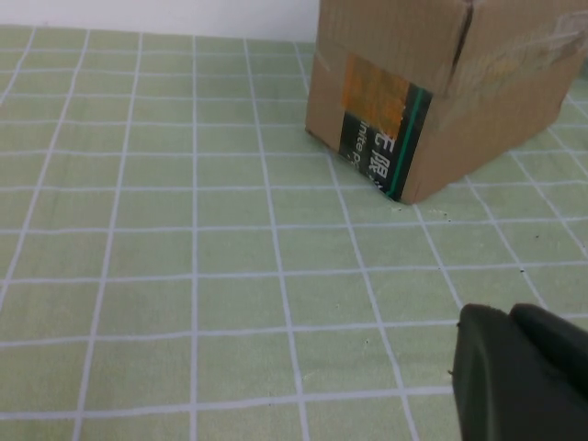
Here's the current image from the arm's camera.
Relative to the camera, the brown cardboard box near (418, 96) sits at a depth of 329 millimeters.
